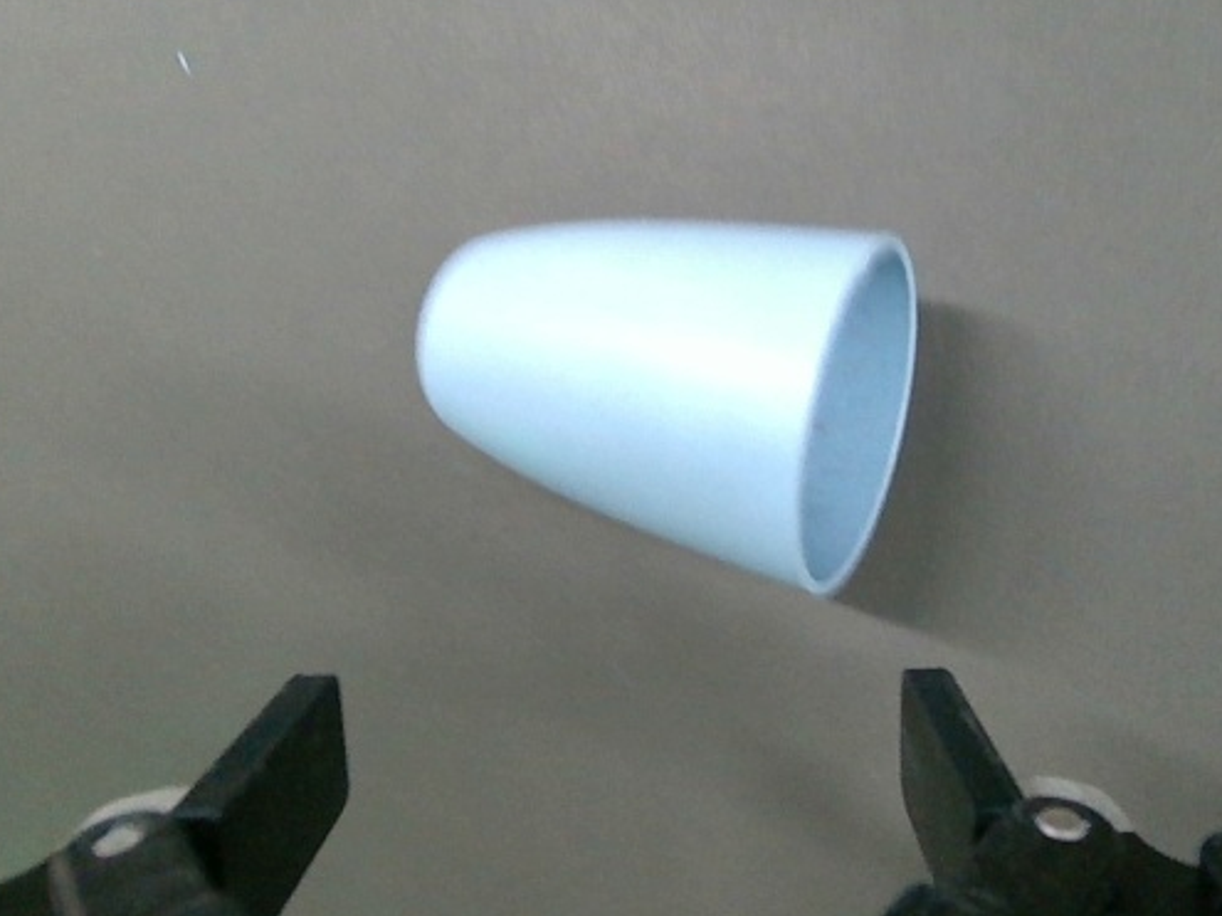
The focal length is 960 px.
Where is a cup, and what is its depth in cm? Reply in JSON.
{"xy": [697, 381], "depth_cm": 19.7}
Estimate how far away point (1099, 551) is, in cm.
22.9
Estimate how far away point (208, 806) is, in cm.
11.5
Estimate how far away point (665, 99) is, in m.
0.27
